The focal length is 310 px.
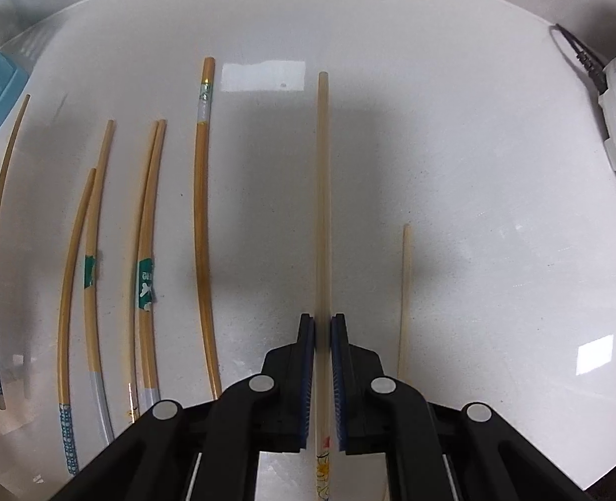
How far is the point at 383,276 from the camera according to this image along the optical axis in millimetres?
165

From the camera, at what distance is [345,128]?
0.572 feet

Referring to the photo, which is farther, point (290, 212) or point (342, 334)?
point (290, 212)

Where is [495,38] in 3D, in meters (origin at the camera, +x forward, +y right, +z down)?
(0.195, 0.169, -0.197)

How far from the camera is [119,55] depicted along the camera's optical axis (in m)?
0.177

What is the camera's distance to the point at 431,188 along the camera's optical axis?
17.2 centimetres

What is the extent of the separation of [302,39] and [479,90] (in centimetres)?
13.7

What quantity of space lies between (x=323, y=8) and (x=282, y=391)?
0.255 meters

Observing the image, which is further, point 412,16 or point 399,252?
point 412,16

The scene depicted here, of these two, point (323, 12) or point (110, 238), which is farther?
point (323, 12)

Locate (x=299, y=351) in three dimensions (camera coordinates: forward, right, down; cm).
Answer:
(9.9, -0.3, 3.3)

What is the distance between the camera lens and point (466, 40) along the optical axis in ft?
0.628

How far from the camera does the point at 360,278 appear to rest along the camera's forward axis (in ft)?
0.538

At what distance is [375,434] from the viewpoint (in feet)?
0.216

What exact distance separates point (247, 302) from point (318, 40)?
0.182m

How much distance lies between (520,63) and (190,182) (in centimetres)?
29.3

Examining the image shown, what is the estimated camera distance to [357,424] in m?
0.069

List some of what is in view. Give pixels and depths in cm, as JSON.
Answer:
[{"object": "flowered handle", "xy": [324, 203], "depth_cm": 16.8}]
